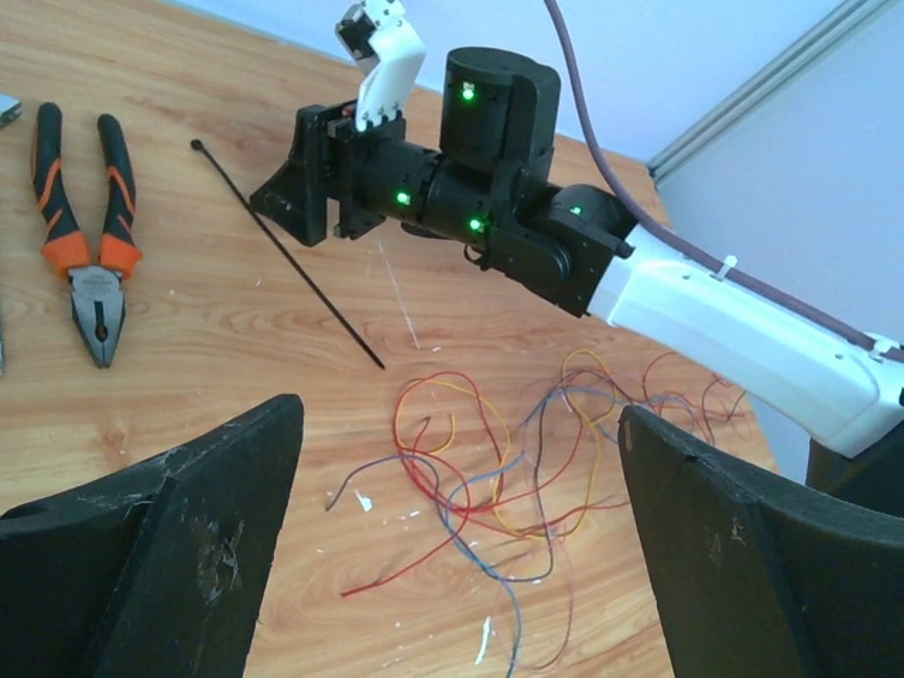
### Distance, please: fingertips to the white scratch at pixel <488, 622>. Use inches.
13.2 inches

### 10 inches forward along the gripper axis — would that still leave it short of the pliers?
no

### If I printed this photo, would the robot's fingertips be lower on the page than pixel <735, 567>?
no

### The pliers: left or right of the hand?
left

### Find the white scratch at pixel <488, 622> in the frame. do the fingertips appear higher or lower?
higher

